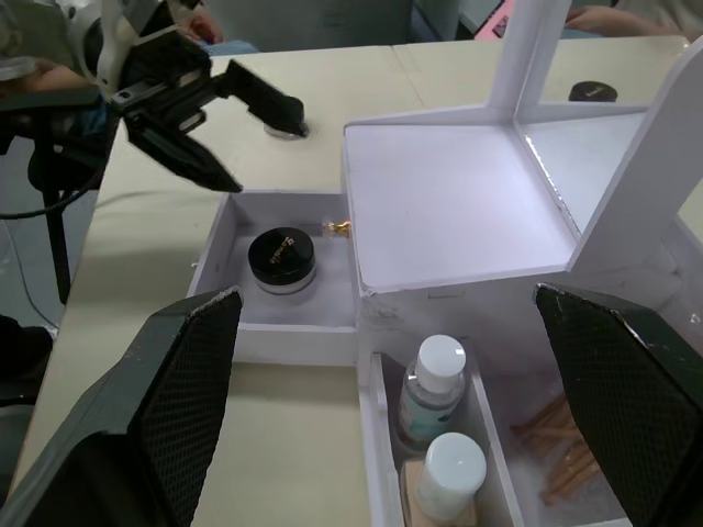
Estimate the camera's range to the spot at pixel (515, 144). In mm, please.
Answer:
315 millimeters.
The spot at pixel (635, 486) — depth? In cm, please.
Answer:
6.9 centimeters.
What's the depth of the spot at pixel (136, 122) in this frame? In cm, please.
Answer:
The camera is 26.2 centimeters from the spot at pixel (136, 122).
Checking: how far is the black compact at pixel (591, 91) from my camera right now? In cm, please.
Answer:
Somewhere near 60.4 centimeters.
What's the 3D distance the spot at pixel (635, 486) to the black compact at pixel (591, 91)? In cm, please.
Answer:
67.0 centimeters
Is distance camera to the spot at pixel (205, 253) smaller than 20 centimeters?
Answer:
no
